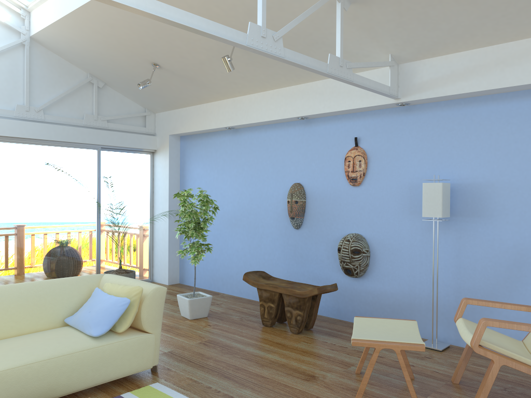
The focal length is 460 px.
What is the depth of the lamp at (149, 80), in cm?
545.9
